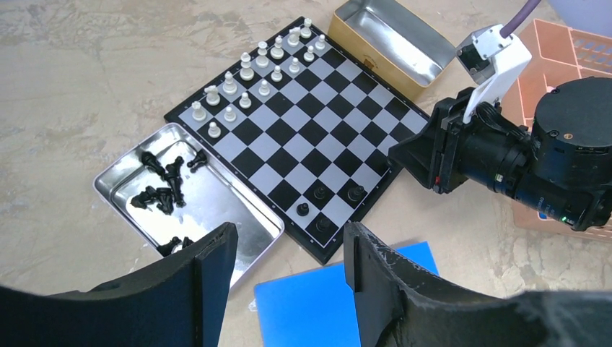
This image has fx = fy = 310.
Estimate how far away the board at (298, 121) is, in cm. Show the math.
True size ≈ 28.1 cm
Endpoints: (233, 64), (381, 195)
Size in pixels = sqrt((381 - 233)^2 + (195 - 64)^2) = 198 px
Depth = focal length * true size / size in pixels = 310 * 28.1 / 198 = 44.0 cm
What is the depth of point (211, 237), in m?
0.116
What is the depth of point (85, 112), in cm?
40.5
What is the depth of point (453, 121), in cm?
27.7
